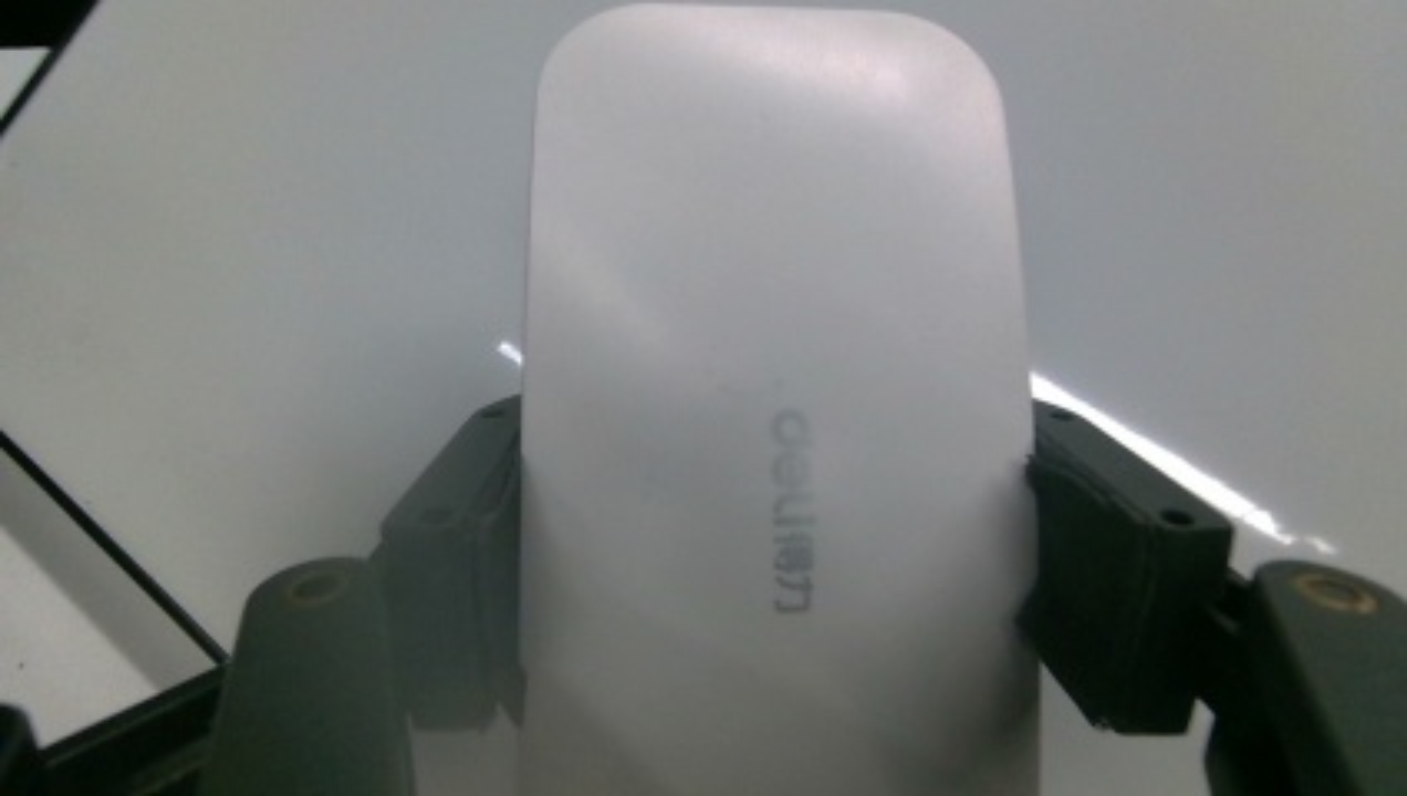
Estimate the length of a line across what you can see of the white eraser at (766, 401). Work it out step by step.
True size ~ 5.6 cm
Edge pixels: (525, 401), (1027, 401)
Size in the image = 1027 - 525 = 502 px
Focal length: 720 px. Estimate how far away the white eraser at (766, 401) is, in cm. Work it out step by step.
Depth = focal length * true size / size in the image = 720 * 5.6 / 502 = 8.0 cm
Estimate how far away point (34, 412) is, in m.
0.160
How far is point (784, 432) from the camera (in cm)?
7.7
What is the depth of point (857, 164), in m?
0.086
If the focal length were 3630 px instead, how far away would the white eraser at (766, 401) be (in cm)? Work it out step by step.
Depth = focal length * true size / size in the image = 3630 * 5.6 / 502 = 40.5 cm
